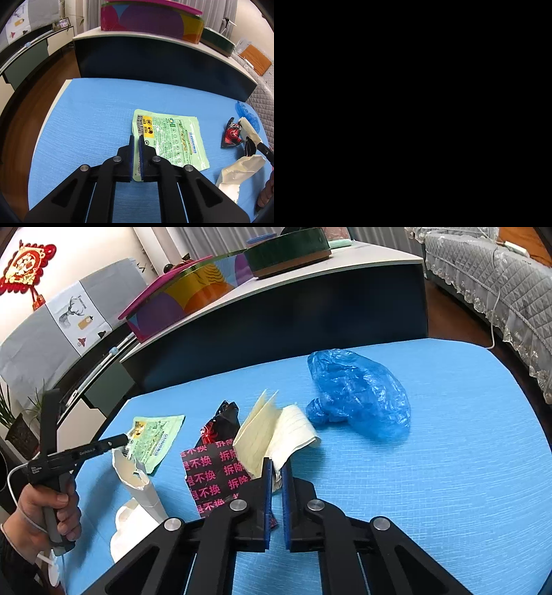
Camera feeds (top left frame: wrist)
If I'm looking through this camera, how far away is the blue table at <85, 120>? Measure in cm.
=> 15.4 cm
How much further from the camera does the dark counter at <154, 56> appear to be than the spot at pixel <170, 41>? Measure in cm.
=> 2.9 cm
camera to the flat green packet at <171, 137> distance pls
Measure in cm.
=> 14.9 cm
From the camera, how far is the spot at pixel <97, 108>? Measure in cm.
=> 17.0 cm
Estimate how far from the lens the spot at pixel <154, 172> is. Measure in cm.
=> 6.9 cm
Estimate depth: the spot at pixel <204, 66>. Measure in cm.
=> 18.9 cm
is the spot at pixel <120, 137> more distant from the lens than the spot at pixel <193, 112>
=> nope
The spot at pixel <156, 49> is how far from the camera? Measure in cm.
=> 18.0 cm
